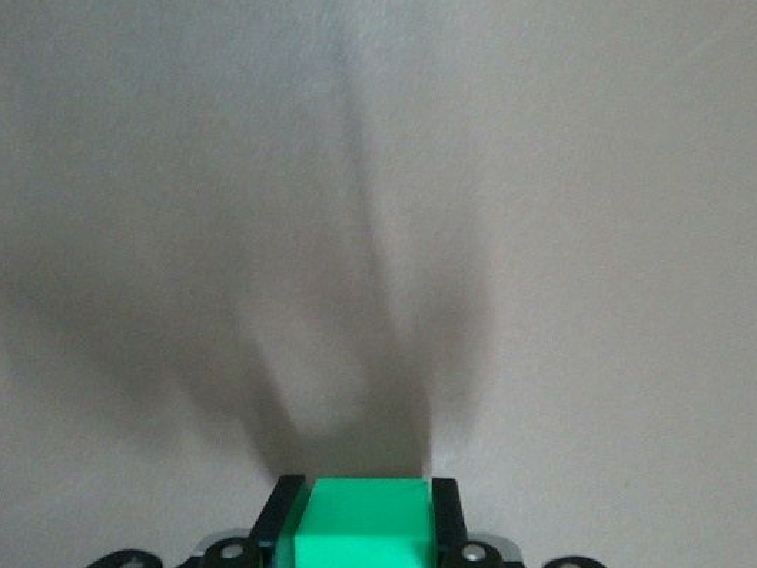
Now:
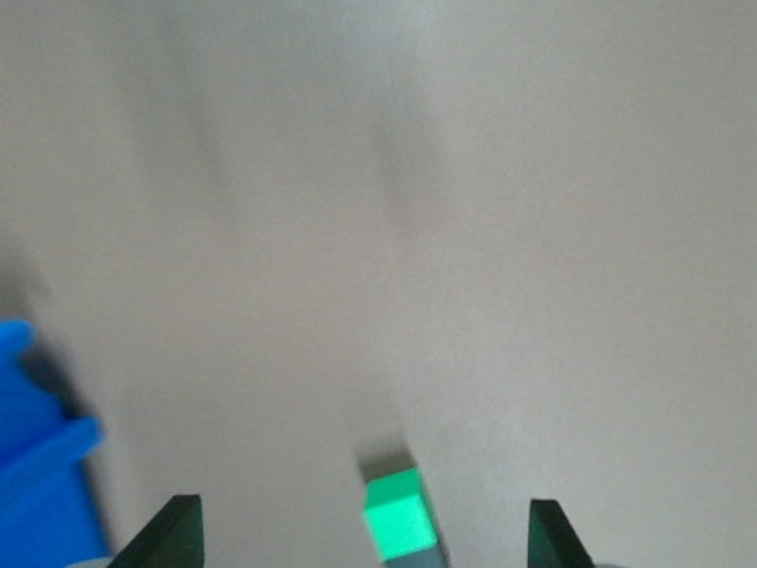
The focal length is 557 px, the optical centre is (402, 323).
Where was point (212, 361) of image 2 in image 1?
out of view
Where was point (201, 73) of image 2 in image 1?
out of view
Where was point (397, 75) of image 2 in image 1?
out of view
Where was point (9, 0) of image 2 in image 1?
out of view
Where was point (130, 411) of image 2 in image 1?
out of view
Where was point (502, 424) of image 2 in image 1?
[526, 479]
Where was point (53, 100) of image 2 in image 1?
out of view
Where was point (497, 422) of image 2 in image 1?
[516, 476]
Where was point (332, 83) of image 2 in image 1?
out of view
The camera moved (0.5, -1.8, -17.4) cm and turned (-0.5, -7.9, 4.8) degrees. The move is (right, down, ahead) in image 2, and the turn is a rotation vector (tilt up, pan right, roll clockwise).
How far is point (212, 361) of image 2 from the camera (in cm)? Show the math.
In image 1: out of view, so can't triangulate
Depth: about 33.3 cm
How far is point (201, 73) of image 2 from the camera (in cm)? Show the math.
In image 1: out of view, so can't triangulate
Depth: about 29.7 cm
